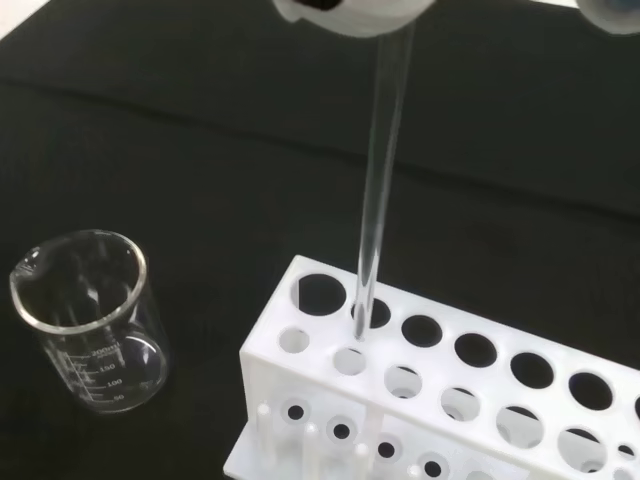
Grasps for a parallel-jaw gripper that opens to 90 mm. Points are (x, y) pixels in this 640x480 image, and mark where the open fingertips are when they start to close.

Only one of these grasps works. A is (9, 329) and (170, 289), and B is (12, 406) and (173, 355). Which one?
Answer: A

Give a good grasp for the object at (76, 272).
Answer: [[9, 342], [169, 278]]

